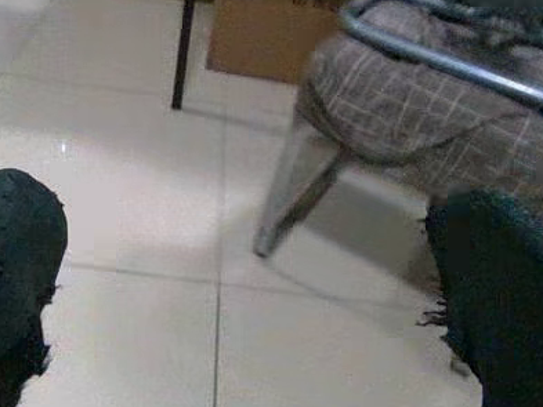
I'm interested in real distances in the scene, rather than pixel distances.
1. Could you work out the distance between pixel column 337, row 51 and pixel column 532, row 142?
24.7 cm
2. Could you work out the distance between pixel column 446, row 375 and pixel column 539, row 166?
38.7 cm
3. Could you work out the distance between pixel column 260, row 211 and pixel column 370, row 91?
42.2 cm
